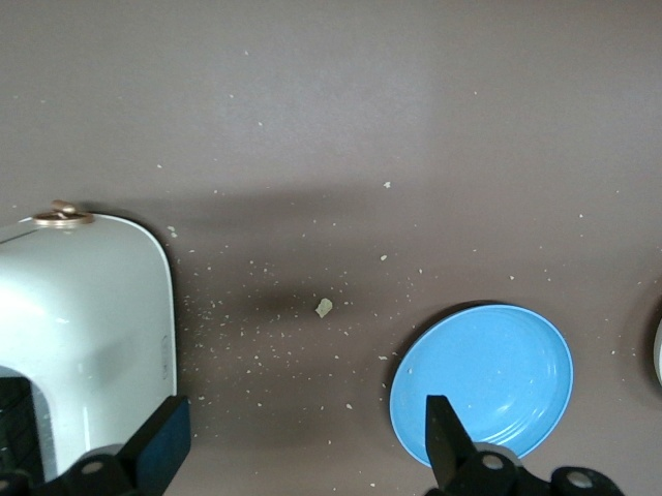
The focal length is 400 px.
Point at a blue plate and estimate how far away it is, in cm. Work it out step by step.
Location: (500, 361)
Opposite edges: (391, 391), (572, 374)
Size in pixels = √((572 - 391)² + (391 - 374)²) = 182 px
Real size ≈ 19.5 cm
Depth = focal length × real size / size in pixels = 400 × 19.5 / 182 = 42.9 cm
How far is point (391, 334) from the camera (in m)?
0.41
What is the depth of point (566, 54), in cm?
35.8
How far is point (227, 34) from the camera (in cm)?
32.3
